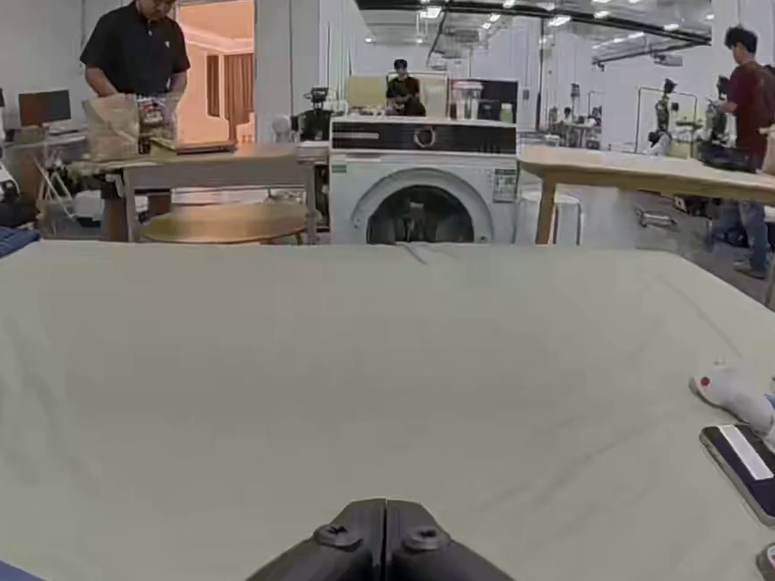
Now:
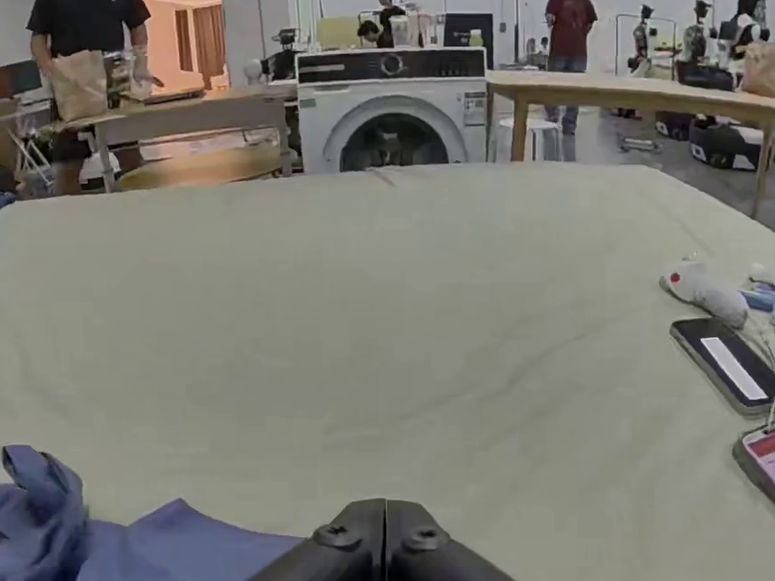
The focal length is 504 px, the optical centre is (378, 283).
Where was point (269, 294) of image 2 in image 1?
[304, 376]
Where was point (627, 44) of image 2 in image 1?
[648, 118]
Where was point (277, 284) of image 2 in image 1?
[312, 366]
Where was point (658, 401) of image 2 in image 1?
[688, 511]
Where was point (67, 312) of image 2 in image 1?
[95, 373]
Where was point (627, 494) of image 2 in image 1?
out of view
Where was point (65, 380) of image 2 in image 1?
[94, 450]
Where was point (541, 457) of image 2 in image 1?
[578, 567]
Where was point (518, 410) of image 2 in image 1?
[556, 518]
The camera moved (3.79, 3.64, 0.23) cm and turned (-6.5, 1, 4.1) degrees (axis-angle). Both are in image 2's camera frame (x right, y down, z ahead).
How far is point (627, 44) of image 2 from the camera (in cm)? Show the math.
Match in image 1: (648, 118)
Lens distortion: too large to triangulate
Estimated depth ≈ 609.3 cm
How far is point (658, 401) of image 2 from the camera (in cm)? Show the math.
Match in image 1: (688, 511)
Lens distortion: too large to triangulate
Estimated depth ≈ 37.7 cm
